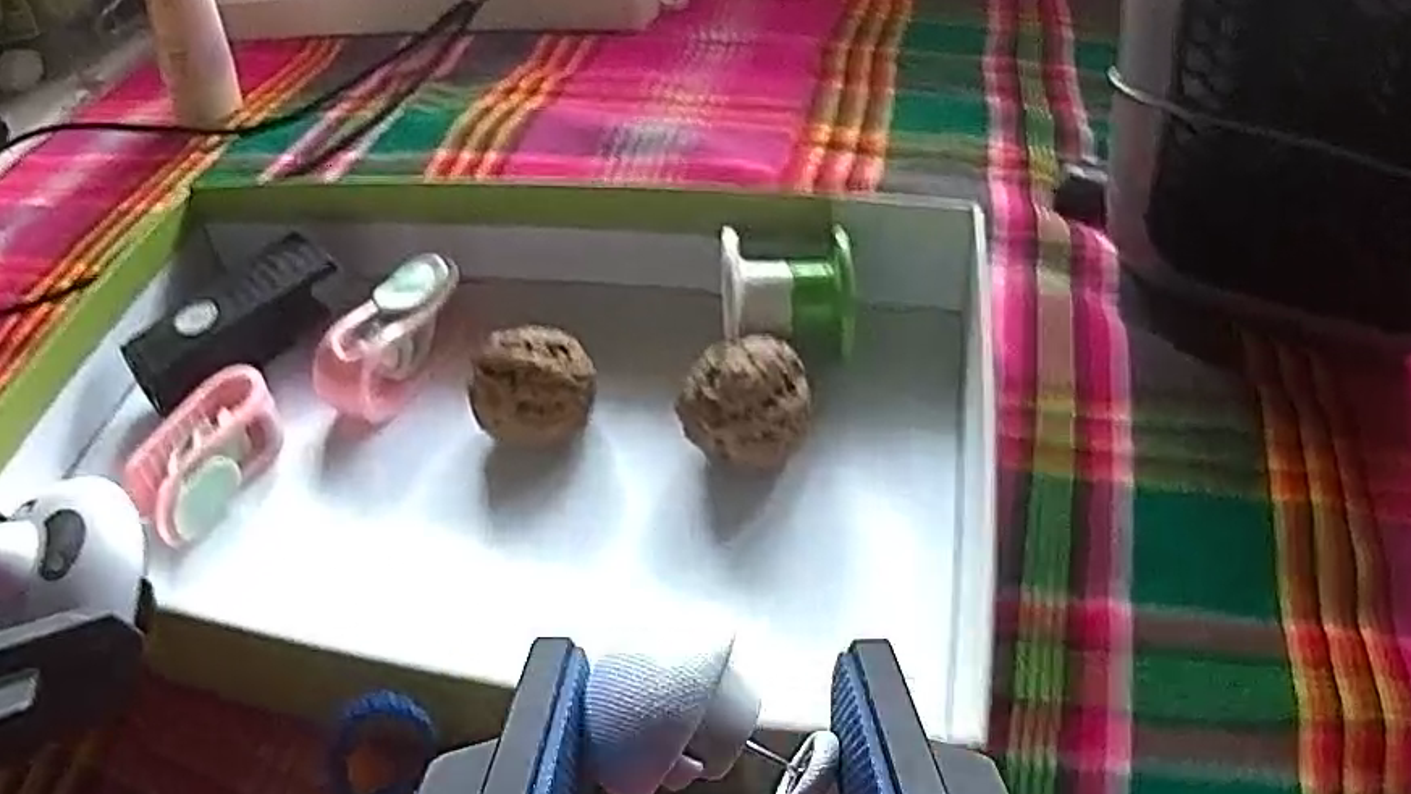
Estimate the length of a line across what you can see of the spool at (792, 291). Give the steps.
Physical size ≈ 3.2 cm
Edge pixels: (721, 294), (855, 290)
Size in pixels = √((855 - 721)² + (294 - 290)²) = 134 px
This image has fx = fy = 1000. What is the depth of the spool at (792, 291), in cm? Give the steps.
Depth = focal length · physical size / size in pixels = 1000 · 3.2 / 134 = 23.9 cm
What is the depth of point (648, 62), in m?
0.40
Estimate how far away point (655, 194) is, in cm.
25.5
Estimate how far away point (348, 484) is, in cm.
23.3
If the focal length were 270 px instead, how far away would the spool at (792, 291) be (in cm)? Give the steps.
Depth = focal length · physical size / size in pixels = 270 · 3.2 / 134 = 6.4 cm
